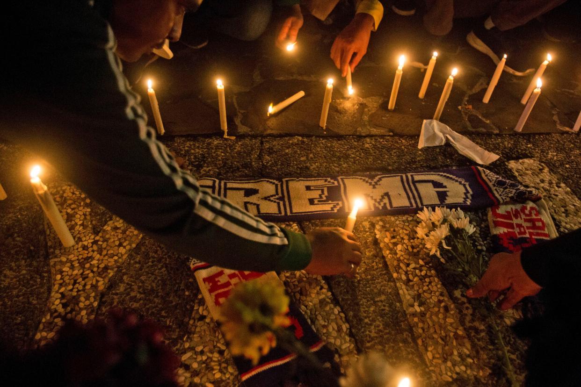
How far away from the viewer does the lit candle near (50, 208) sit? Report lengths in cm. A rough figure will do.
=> About 80 cm
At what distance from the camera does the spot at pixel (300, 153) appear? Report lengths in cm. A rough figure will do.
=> About 112 cm
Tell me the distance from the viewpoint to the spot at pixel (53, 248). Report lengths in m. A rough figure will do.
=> About 0.86 m
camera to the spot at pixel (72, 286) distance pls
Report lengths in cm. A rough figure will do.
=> About 81 cm
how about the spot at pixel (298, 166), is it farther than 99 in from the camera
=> No
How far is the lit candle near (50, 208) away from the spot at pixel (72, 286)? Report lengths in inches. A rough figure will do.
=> About 6 in
